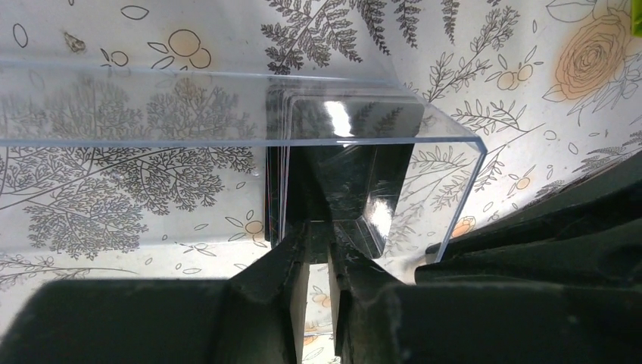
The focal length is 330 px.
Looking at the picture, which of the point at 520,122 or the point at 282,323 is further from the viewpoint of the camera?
the point at 520,122

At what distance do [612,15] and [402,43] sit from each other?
10.7 cm

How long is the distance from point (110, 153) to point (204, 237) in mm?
61

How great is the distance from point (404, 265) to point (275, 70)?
159 mm

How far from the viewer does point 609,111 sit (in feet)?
0.617

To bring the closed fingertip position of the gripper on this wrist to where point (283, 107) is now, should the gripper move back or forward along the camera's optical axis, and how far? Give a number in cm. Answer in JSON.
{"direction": "back", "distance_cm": 3.7}

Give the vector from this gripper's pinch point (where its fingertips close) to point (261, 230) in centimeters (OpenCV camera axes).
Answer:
(-3.2, 0.6, 3.1)

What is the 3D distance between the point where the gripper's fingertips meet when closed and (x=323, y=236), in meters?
0.009

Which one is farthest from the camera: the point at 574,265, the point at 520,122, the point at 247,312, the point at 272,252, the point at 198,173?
the point at 520,122

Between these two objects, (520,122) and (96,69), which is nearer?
(96,69)

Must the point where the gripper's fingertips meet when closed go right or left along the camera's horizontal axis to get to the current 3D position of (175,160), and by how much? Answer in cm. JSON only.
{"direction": "left", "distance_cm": 6.4}

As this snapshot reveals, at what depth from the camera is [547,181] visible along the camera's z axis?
0.211 metres

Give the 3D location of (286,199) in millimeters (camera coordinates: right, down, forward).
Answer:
(-16, 6, 141)

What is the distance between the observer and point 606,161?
0.212 meters

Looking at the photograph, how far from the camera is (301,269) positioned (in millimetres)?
104

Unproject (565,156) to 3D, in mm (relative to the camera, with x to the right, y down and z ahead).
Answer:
(151, -18, 201)

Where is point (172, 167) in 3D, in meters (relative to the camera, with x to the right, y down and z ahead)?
(-0.068, -0.008, 0.148)

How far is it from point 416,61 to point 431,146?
0.047 metres

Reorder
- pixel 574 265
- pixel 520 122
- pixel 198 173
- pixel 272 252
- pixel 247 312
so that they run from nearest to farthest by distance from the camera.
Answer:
1. pixel 247 312
2. pixel 574 265
3. pixel 272 252
4. pixel 198 173
5. pixel 520 122

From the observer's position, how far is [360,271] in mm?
86

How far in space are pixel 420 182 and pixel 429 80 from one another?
5.8 cm

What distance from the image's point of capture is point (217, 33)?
123mm

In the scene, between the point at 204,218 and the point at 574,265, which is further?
the point at 204,218

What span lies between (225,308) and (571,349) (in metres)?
0.035

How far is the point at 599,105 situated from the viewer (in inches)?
7.23

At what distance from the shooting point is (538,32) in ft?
0.493

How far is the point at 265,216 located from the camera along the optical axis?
0.175 m
